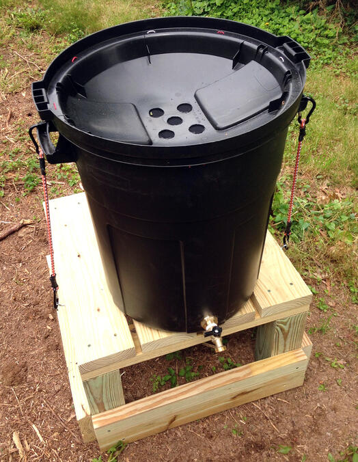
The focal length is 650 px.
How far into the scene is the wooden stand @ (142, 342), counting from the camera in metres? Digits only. 1.69
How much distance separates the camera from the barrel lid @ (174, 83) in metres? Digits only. 1.64
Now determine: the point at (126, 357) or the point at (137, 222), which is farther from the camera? point at (126, 357)
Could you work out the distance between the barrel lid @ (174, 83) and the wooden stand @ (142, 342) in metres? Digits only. 0.67
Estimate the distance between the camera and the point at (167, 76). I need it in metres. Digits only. 1.65
